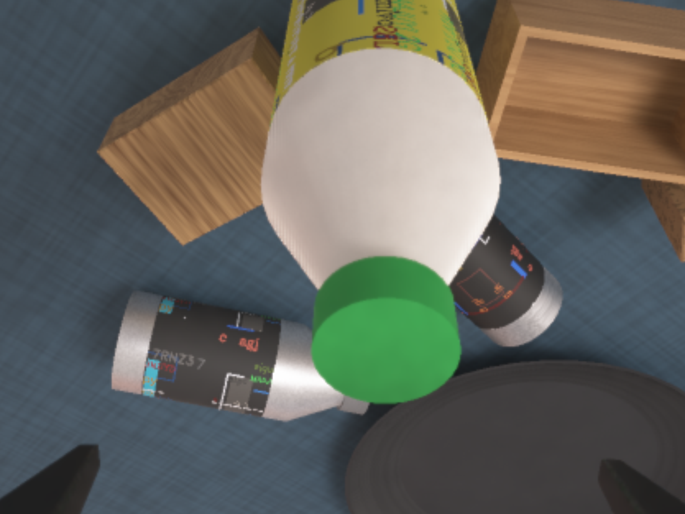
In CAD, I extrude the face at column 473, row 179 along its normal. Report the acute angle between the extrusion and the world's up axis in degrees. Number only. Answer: 65
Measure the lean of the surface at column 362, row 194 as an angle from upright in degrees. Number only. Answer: 25
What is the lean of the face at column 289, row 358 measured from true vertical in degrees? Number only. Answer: 30
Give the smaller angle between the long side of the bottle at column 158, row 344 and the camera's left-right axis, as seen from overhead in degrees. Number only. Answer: 14
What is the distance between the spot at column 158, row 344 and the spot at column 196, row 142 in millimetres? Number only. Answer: 109
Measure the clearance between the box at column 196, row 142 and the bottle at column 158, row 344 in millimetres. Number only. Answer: 46
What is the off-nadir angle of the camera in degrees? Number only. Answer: 38
